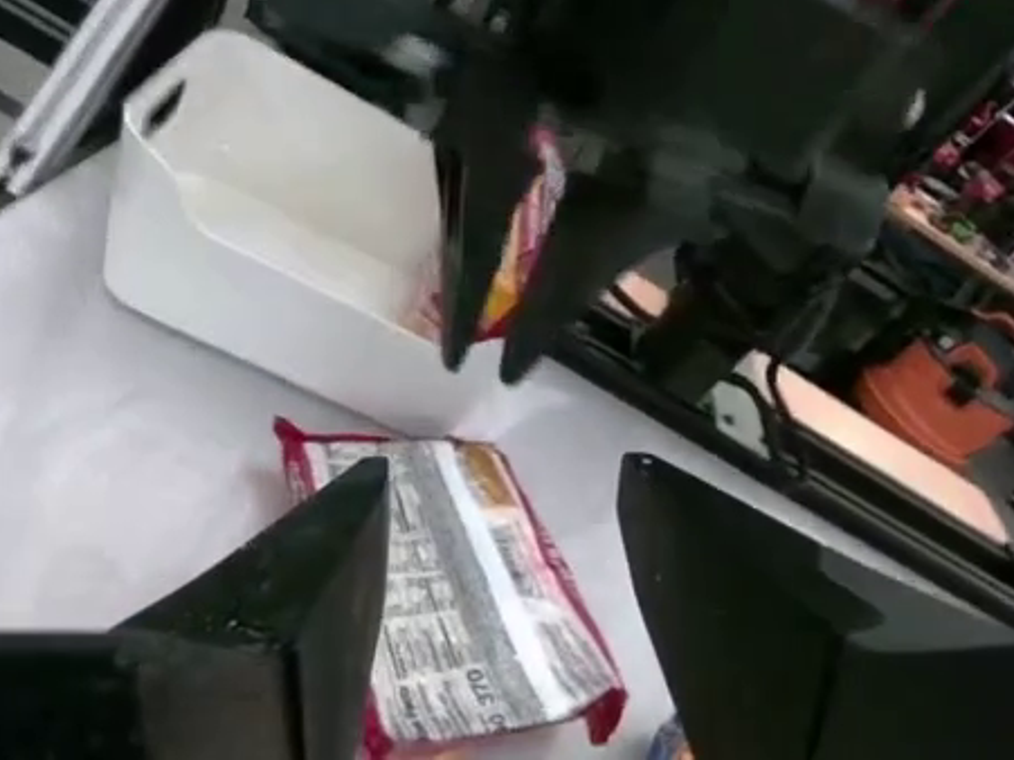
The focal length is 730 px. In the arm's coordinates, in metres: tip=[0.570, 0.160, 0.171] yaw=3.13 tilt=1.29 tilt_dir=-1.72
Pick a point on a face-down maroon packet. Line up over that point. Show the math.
Face-down maroon packet: pixel (464, 603)
Going straight down, the gripper lands: below the image
Error right in the image ≈ 0.059 m
Error up in the image ≈ 0.069 m
Image right, in the arm's axes = (cos(yaw), sin(yaw)) = (cos(3.13), sin(3.13)) = (-1.000, 0.012)
Image up, in the arm's axes = (-sin(yaw), cos(yaw)) = (-0.012, -1.000)
Move = error right · image right + error up · image up = 0.059 · (-1.000, 0.012) + 0.069 · (-0.012, -1.000) = (-0.060, -0.068) m
Target = tip + move = (0.570, 0.160) + (-0.060, -0.068) = (0.510, 0.092) m
Length of the move = √((-0.060)² + (-0.068)²) = 0.091 m
Already lined up (within 0.02 m)? 0.091 ≥ 0.02, so no
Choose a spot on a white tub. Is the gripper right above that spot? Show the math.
White tub: pixel (250, 219)
Going straight down, the gripper lands: below the image
Error right in the image ≈ -0.055 m
Error up in the image ≈ 0.282 m
Image right, in the arm's axes = (cos(yaw), sin(yaw)) = (cos(3.13), sin(3.13)) = (-1.000, 0.012)
Image up, in the arm's axes = (-sin(yaw), cos(yaw)) = (-0.012, -1.000)
Move = error right · image right + error up · image up = -0.055 · (-1.000, 0.012) + 0.282 · (-0.012, -1.000) = (0.052, -0.283) m
Target = tip + move = (0.570, 0.160) + (0.052, -0.283) = (0.622, -0.123) m
Length of the move = √(0.052² + (-0.283)²) = 0.288 m
Lined up (within 0.02 m)? 0.288 ≥ 0.02, so no
